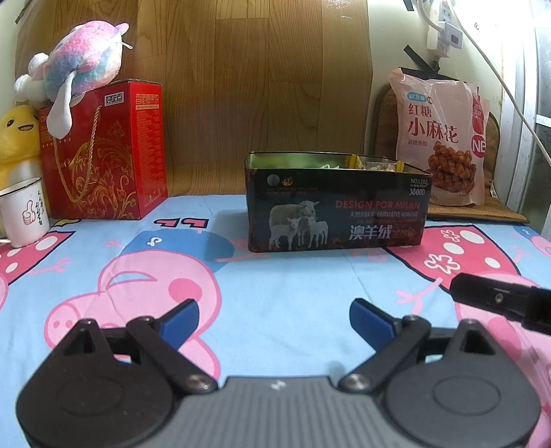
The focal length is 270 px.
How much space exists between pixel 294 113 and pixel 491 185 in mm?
534

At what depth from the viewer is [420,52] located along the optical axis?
0.40 metres

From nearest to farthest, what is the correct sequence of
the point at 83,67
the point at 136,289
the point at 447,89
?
the point at 136,289
the point at 83,67
the point at 447,89

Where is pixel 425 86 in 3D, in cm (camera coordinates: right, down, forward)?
(26.9, -25.4, 38.2)

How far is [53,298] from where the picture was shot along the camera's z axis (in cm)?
18.0

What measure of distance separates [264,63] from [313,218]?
0.30 m

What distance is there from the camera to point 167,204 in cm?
40.2

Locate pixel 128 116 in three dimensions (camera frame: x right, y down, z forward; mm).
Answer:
(-194, -146, 295)

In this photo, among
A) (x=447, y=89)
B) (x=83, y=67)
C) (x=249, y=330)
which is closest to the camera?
(x=249, y=330)

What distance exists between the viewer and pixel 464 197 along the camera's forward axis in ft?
1.33

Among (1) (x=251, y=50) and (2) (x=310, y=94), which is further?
(2) (x=310, y=94)

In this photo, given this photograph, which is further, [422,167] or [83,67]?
[422,167]

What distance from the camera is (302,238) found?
0.27 meters

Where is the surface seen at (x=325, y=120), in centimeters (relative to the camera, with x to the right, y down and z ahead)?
(8.9, -18.7, 45.0)

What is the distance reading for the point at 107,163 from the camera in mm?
319

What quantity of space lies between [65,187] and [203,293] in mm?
320

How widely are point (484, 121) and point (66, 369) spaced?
2.051 ft

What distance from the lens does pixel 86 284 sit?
20.6 cm

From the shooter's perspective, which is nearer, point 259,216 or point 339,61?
point 259,216

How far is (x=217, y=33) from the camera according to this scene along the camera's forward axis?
1.184 ft

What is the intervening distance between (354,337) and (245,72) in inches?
16.41

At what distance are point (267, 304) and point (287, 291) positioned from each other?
0.02 metres

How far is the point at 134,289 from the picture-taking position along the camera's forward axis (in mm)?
207
